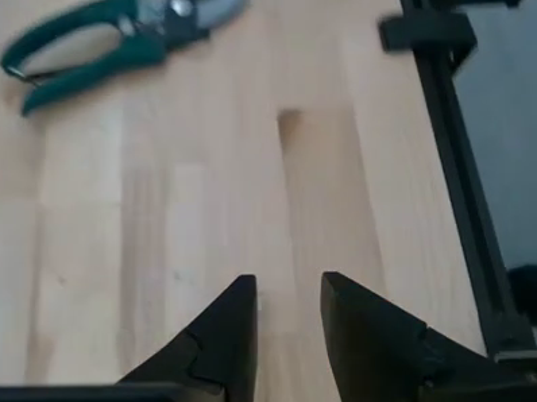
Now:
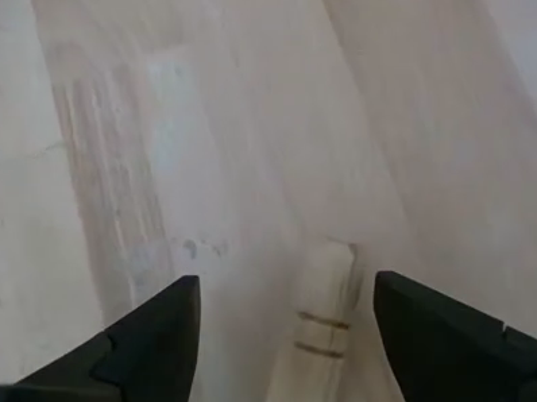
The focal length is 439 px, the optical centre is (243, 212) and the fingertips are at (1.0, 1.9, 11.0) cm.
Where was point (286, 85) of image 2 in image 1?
[249, 199]
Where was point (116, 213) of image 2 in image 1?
[140, 248]
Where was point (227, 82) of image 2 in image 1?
[218, 190]
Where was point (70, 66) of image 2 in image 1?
[135, 160]
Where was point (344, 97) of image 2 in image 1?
[278, 213]
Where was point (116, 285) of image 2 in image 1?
[131, 289]
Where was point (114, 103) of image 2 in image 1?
[154, 186]
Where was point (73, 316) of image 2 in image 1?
[103, 300]
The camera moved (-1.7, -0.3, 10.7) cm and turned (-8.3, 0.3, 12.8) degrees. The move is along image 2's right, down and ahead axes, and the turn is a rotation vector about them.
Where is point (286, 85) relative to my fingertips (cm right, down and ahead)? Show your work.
Same point in image 1: (249, 199)
Lens distortion: small
With the camera's turn undone = (249, 199) rotated by (8.3, -0.3, -12.8) degrees = (237, 134)
Disparity in x = 237 − 286 = -49 px
Pixels from centre = 237 − 243 = -6 px
Depth = (focal length × move right − pixels from centre × move ahead) ÷ disparity = (439 × (-1.7) − (-6) × 10.7) ÷ (-49) = (-746.3 − (-64.2)) ÷ (-49) = -682.1 ÷ (-49) = 13.9 cm
Right of the camera = (x − centre x) × depth ÷ focal length = (286 − 243) × 13.9 ÷ 439 = 1.4 cm
Down from the camera = (y − centre y) × depth ÷ focal length = (85 − 212) × 13.9 ÷ 439 = -4.0 cm
From the fingertips = (right, down, depth) − fingertips = (1.4, -4.0, 13.9) − (1.0, 1.9, 11.0) = (0.4, -5.9, 2.9) cm
Between the fingers? no
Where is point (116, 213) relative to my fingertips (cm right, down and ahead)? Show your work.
Same point in image 1: (140, 248)
Lens distortion: small, but there's too little parallax to triangulate reliably
Depth by eye ≈ 13.6 cm
Right of the camera = (x − centre x) × depth ÷ focal length = (116 − 243) × 13.6 ÷ 439 = -3.9 cm
Down from the camera = (y − centre y) × depth ÷ focal length = (213 − 212) × 13.6 ÷ 439 = 0.0 cm
From the fingertips = (right, down, depth) − fingertips = (-3.9, 0.0, 13.6) − (1.0, 1.9, 11.0) = (-4.9, -1.9, 2.6) cm
Between the fingers? no
